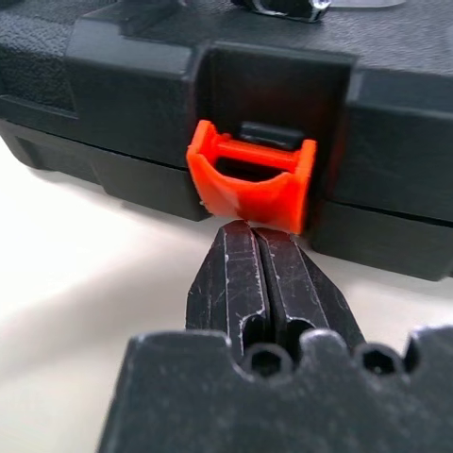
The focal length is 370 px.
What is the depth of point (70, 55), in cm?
9.1
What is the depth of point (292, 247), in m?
0.079
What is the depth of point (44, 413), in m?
0.086
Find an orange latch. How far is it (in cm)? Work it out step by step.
Location: (253, 184)
Edge pixels: (187, 165), (309, 188)
Size in the image = √((309 - 187)² + (188 - 165)²) = 124 px
True size ≈ 2.8 cm
Depth = focal length · true size / size in the image = 370 · 2.8 / 124 = 8.4 cm
